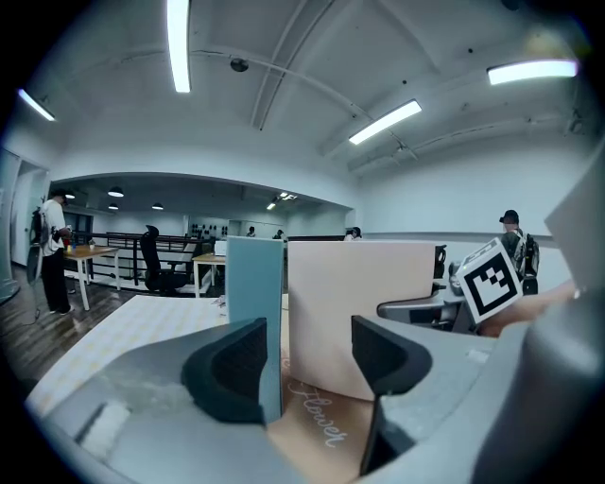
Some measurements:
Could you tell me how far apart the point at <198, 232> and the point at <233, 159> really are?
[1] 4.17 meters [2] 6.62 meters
1
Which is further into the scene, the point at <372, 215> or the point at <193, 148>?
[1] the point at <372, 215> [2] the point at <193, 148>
1
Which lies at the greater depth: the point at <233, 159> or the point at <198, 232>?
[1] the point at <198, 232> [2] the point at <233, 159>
1
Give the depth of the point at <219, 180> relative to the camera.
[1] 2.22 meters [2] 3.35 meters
1
